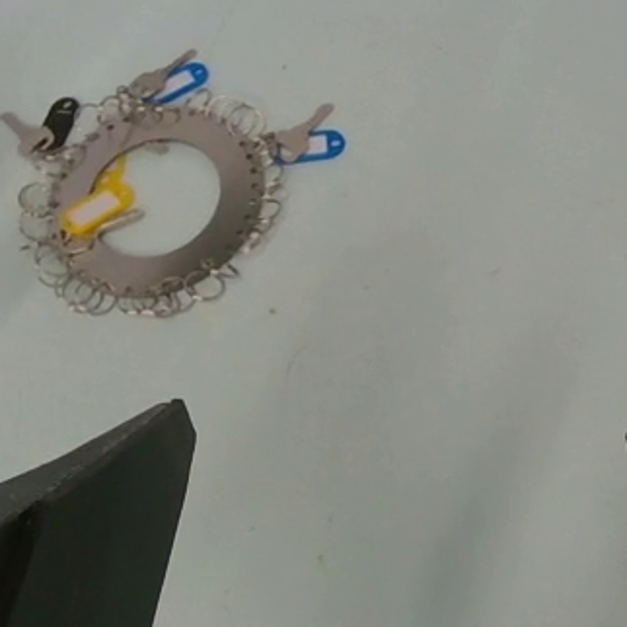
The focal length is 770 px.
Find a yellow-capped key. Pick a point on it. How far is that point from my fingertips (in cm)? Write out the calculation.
Where the fingertips would meet: pixel (409, 419), depth ≈ 14.9 cm
Yellow-capped key: pixel (110, 199), depth ≈ 48.7 cm
Ahead = object depth − fingertip depth = 48.7 − 14.9 = 33.8 cm
Right of the fingertips ≈ -19.5 cm
Down from the fingertips ≈ -10.2 cm
Straight-line distance = √(ahead² + right² + down²) = √(33.8² + (-19.5)² + (-10.2)²) = 40.3 cm
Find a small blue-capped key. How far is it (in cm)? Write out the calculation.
Position in the image: (187, 74)
Edge pixels: (159, 92), (206, 68)
Apparent span = √((206 − 159)² + (92 − 68)²) = 53 px
Real span ≈ 3.6 cm
Depth = focal length × real span ÷ apparent span = 770 × 3.6 ÷ 53 = 52.3 cm
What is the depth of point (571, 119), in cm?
49.1
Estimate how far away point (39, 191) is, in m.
0.50
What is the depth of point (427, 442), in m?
0.41
